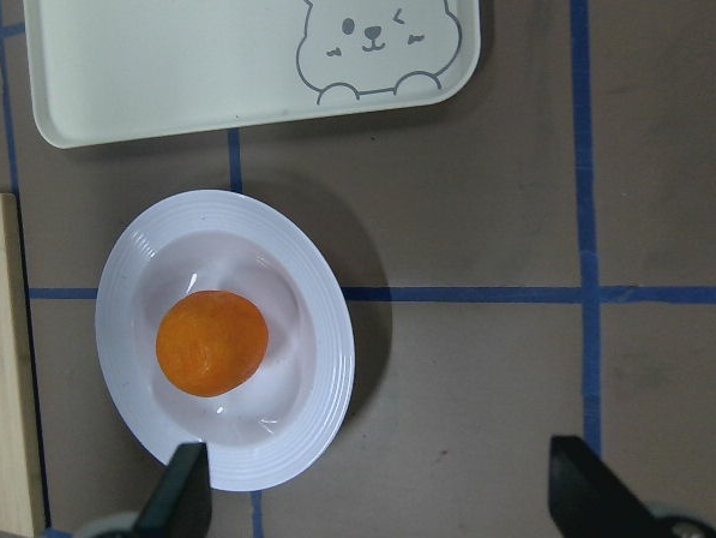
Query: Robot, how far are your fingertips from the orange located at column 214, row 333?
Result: Around 22.4 cm, I'd say.
